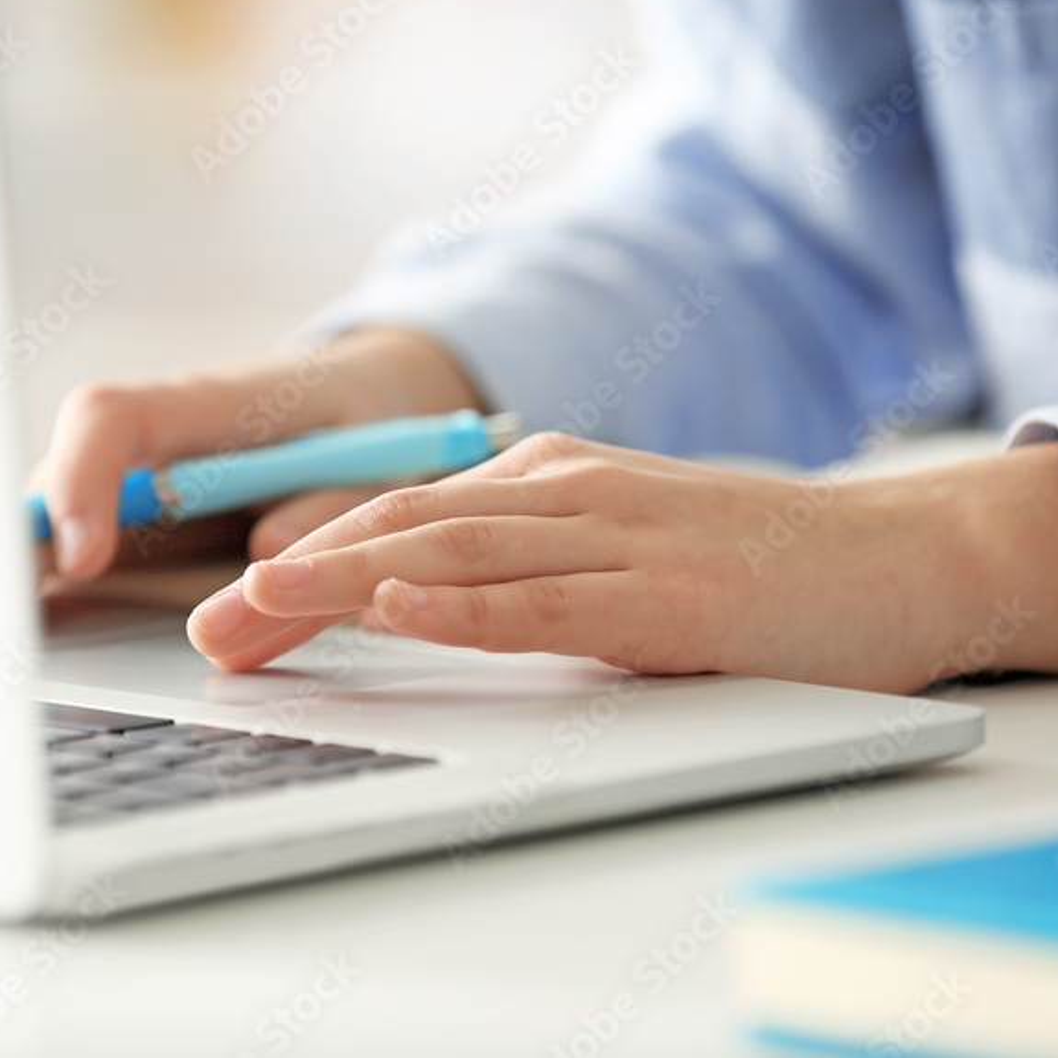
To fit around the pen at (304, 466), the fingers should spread 1.2 cm.
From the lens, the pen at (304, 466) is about 73.4 cm away.
